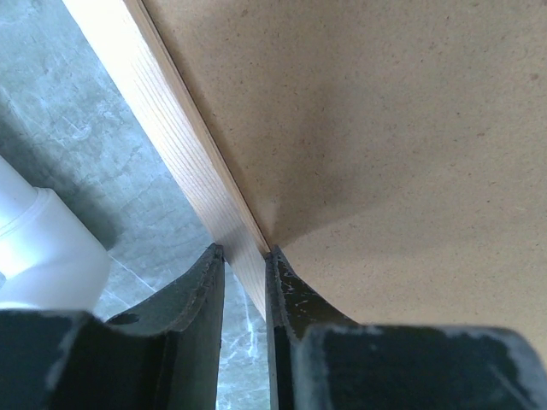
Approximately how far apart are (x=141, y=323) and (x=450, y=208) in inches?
4.61

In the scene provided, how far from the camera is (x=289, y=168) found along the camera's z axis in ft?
0.426

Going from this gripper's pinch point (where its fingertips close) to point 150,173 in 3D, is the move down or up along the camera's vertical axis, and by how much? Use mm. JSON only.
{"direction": "up", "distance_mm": 31}

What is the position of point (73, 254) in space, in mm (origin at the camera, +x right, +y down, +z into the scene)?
(-77, 19, 140)

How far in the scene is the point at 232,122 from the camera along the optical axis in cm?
11.9

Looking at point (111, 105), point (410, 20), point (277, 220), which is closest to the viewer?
point (410, 20)

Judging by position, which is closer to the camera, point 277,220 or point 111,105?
point 111,105

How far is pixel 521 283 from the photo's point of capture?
0.167m

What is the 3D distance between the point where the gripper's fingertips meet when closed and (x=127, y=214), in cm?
5.5

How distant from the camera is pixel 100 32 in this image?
3.89 inches

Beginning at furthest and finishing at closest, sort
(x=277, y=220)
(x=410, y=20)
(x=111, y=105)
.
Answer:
(x=277, y=220) → (x=111, y=105) → (x=410, y=20)

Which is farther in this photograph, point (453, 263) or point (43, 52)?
point (453, 263)

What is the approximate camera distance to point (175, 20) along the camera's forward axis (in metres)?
0.099

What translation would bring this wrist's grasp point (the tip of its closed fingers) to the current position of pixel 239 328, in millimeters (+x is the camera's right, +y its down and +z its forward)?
(-9, 53, 64)

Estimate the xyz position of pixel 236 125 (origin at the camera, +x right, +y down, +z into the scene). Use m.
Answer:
(-0.012, -0.026, 0.120)

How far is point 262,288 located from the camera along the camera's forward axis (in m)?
0.169

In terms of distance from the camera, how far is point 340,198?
0.452 ft

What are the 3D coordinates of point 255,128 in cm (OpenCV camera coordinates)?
(-0.6, -2.5, 12.0)

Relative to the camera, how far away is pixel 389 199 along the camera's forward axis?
0.450ft

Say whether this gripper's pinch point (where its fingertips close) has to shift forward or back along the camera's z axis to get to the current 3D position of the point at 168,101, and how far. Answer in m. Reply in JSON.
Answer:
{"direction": "back", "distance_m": 0.040}

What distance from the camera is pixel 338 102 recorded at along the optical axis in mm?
113

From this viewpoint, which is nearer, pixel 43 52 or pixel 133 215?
pixel 43 52

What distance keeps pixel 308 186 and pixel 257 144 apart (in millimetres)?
25

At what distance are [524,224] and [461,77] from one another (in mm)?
71

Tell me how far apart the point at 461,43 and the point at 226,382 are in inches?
9.72
